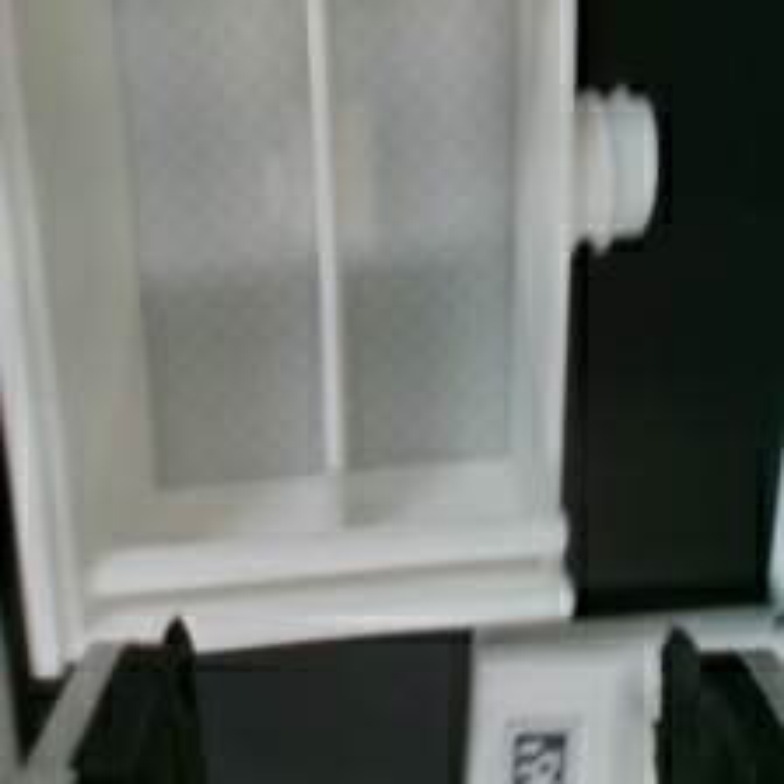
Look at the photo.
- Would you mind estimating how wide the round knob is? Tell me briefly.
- Something like 0.02 metres.
